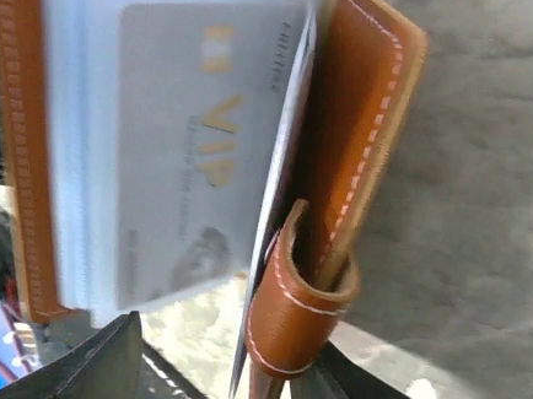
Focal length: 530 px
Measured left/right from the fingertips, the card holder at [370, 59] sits 0.028 metres right.
